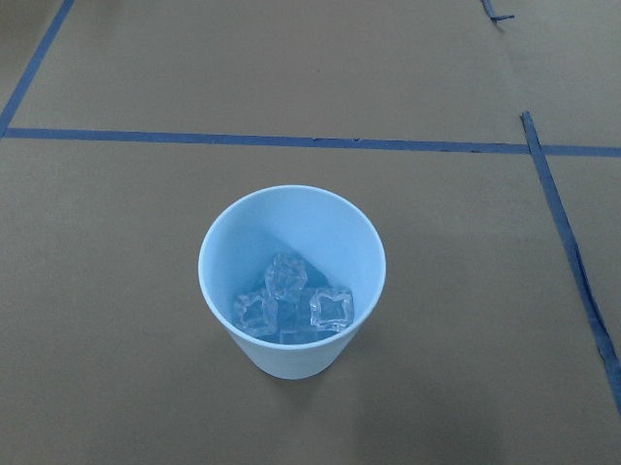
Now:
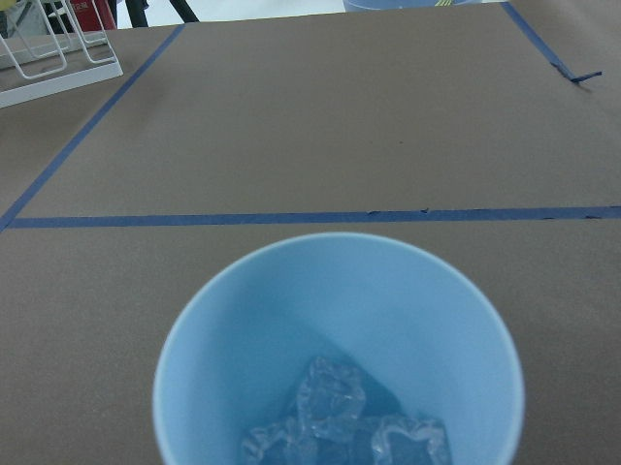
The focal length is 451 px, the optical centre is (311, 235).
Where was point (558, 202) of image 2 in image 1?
[455, 138]
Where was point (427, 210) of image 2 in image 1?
[359, 139]
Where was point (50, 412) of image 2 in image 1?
[87, 287]
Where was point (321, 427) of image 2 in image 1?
[280, 294]
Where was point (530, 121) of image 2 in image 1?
[449, 59]
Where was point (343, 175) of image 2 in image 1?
[294, 102]
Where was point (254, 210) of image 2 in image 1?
[222, 131]
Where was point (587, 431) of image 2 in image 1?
[439, 296]
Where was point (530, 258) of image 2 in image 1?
[426, 182]
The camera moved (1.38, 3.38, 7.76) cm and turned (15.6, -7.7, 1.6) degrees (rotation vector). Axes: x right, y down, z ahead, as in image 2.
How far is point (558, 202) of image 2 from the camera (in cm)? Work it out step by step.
Match in image 1: (455, 138)
Lens distortion: small
Corrected for the turn = (455, 138) rotated by (-15.6, 7.7, -1.6) degrees = (520, 256)
Disparity in y = 256 − 202 = 54 px
Pixels from centre = 256 − 235 = 21 px
Depth = (focal length × move down − pixels from centre × move ahead) / disparity = (451 × 3.38 − 21 × 7.76) / 54 = (1524.38 − 162.96) / 54 = 1361.42 / 54 = 25.2 cm
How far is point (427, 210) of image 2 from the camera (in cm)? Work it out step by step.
Match in image 1: (359, 139)
Lens distortion: small
Corrected for the turn = (359, 139) rotated by (-15.6, 7.7, -1.6) degrees = (419, 260)
Disparity in y = 260 − 210 = 50 px
Pixels from centre = 260 − 235 = 25 px
Depth = (focal length × move down − pixels from centre × move ahead) / disparity = (451 × 3.38 − 25 × 7.76) / 50 = (1524.38 − 194) / 50 = 1330.38 / 50 = 26.6 cm
